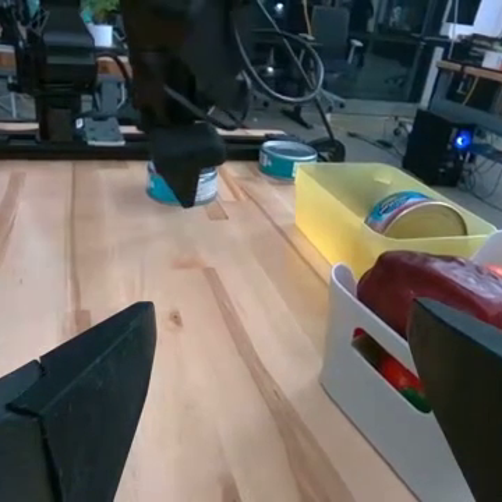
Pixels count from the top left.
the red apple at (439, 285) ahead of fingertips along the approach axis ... 10.2 cm.
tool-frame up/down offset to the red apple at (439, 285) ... Down by 3.8 cm.
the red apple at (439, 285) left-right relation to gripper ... Right.
